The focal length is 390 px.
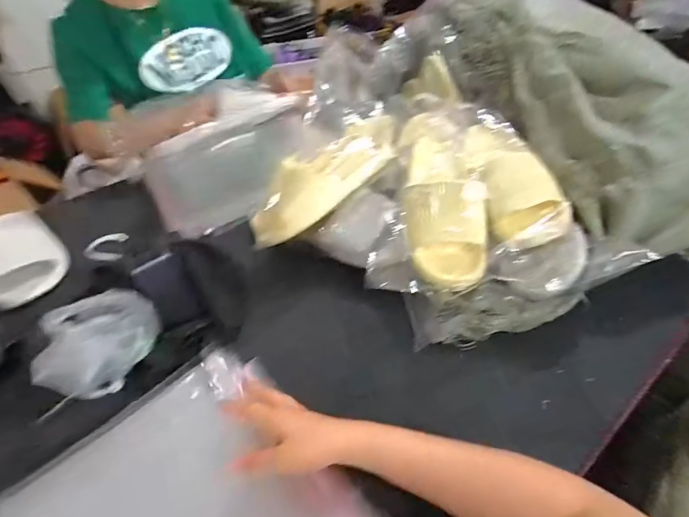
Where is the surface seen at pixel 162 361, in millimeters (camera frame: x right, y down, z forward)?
(-226, 130, 523)

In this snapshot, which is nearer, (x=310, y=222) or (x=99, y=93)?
(x=310, y=222)

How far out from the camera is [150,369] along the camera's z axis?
0.517 m

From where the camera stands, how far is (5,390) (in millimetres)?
592

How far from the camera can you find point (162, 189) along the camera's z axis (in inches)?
33.05

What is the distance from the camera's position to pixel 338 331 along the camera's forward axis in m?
0.553

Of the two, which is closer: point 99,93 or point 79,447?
point 79,447

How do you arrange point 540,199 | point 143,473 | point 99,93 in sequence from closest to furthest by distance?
1. point 143,473
2. point 540,199
3. point 99,93

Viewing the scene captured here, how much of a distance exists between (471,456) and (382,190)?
394 millimetres

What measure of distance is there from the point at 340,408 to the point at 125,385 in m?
0.265

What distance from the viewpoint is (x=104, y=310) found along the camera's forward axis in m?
0.542

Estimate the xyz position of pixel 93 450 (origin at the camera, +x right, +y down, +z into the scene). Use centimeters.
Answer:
(-26.5, 20.6, 45.1)

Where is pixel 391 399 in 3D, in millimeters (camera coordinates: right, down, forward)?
(63, 184, 505)

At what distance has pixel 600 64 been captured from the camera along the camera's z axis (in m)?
0.611

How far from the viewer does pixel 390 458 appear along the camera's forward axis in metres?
0.361

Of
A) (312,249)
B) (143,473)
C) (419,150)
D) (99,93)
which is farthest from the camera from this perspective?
(99,93)

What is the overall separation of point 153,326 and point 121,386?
3.05 inches

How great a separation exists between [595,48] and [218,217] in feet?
2.451

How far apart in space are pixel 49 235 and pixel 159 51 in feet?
1.672

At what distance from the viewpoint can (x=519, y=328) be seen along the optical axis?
18.55 inches

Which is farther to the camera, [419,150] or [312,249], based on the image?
[312,249]

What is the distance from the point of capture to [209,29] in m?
1.035
